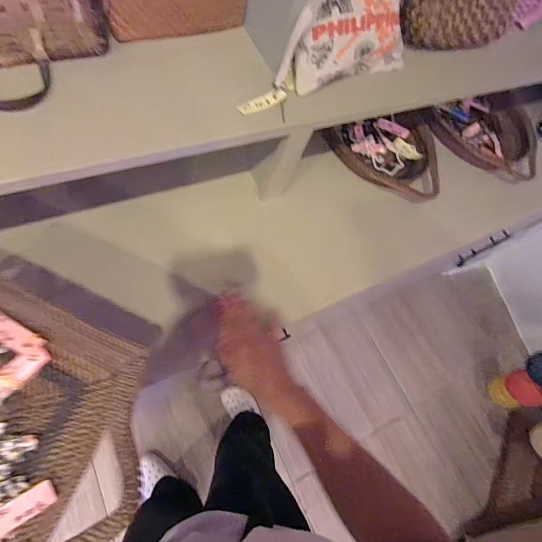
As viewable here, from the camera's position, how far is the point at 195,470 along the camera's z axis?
1259 millimetres

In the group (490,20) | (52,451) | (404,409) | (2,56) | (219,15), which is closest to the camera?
(52,451)

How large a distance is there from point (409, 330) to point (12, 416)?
5.703 ft

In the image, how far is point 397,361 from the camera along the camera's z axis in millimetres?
1675

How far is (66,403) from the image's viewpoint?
30.2cm

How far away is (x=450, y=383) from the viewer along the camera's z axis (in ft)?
5.666

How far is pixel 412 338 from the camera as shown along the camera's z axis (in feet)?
5.782

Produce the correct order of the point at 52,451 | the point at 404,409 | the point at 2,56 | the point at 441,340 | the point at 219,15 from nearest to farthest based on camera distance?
the point at 52,451 → the point at 2,56 → the point at 219,15 → the point at 404,409 → the point at 441,340

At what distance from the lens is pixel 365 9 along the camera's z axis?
45.7cm

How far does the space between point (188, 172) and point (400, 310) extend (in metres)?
1.434

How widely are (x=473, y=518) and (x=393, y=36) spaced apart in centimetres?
182.5

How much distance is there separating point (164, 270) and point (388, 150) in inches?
21.66

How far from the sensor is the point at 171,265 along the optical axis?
0.532 meters

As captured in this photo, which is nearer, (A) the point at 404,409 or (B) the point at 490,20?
(B) the point at 490,20

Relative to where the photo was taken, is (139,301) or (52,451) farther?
(139,301)

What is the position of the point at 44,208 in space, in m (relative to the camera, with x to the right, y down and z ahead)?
(-0.377, -0.104, 0.537)

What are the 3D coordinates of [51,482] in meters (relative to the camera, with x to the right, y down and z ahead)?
(-0.184, 0.175, 0.279)

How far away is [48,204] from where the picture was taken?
540mm

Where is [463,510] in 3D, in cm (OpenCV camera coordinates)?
(78.6, 98.6, 154.9)

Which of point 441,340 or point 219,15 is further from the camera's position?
point 441,340

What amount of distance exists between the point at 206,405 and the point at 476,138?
122.1cm

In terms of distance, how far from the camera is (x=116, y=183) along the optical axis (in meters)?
0.608

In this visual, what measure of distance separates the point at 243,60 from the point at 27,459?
0.527 m
